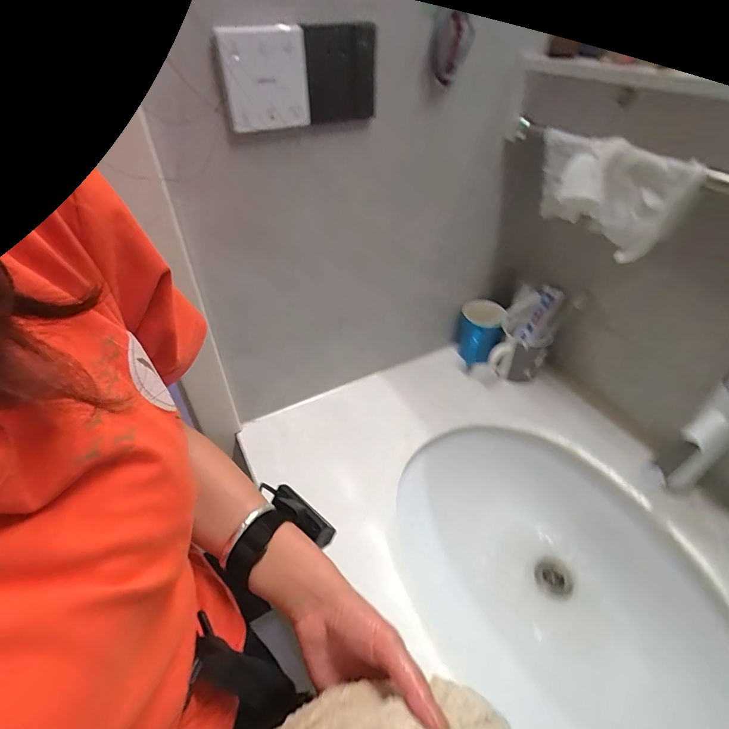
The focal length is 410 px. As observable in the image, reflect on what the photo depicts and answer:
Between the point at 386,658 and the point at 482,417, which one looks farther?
the point at 482,417

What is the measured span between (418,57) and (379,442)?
0.560 meters

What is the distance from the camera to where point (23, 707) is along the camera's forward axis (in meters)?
0.128

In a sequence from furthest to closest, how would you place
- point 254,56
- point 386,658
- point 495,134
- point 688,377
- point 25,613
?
point 688,377 > point 495,134 > point 254,56 > point 386,658 > point 25,613

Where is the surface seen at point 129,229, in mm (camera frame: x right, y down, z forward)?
(-129, -74, 227)

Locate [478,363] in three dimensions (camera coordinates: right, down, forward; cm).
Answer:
(22.1, -0.2, 79.9)

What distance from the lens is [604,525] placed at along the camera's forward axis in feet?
2.098

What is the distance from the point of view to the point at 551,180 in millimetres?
616

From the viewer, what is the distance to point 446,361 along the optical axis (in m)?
0.822

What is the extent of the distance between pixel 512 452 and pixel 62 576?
0.667 metres

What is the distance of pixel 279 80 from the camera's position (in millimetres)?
430

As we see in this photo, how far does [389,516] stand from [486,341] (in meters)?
0.360

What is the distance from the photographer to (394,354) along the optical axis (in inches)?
31.87

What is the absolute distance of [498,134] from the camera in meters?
0.607

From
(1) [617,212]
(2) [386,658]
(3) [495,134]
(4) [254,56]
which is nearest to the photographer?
(2) [386,658]

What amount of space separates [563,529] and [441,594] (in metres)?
0.225

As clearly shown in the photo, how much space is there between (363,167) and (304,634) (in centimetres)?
55.1

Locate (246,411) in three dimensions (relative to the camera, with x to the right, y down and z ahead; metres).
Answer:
(-0.197, 0.079, 0.687)

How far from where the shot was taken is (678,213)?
44.8 cm

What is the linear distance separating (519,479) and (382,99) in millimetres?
636

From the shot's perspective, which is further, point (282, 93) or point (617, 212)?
point (617, 212)

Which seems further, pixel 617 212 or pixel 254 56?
pixel 617 212

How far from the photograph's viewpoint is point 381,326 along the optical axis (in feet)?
2.495
